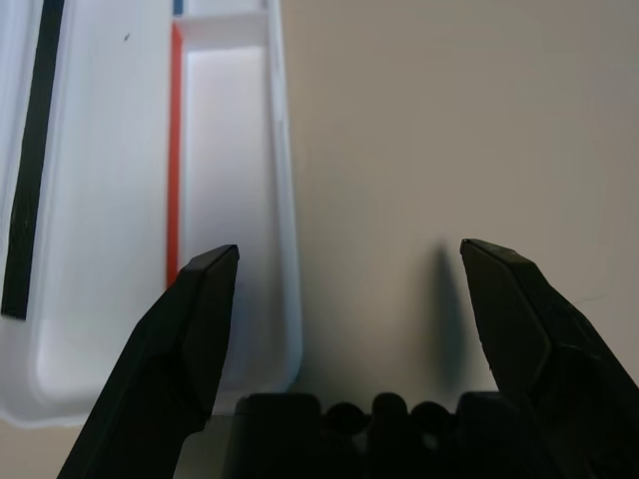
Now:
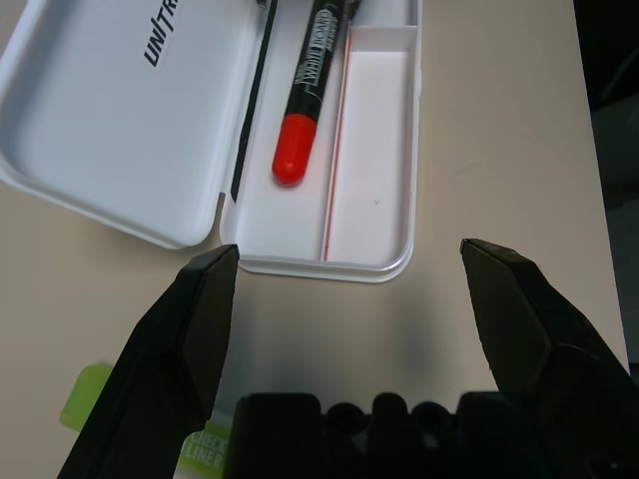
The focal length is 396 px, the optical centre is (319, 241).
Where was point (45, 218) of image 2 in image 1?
out of view
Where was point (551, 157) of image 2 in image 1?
out of view
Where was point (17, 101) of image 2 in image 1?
out of view
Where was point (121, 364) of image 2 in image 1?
on the gripper
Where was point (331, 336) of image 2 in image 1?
out of view
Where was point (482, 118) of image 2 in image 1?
[618, 226]
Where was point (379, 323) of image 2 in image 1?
out of view
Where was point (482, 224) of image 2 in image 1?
hidden
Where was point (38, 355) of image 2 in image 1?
out of view
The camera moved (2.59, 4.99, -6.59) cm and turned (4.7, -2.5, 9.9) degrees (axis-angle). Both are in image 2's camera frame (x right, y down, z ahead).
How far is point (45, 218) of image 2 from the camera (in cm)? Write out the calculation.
Match in image 1: out of view, so can't triangulate
Estimated depth ≈ 19.9 cm
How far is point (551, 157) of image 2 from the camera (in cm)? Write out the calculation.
Match in image 1: out of view, so can't triangulate
Estimated depth ≈ 18.6 cm
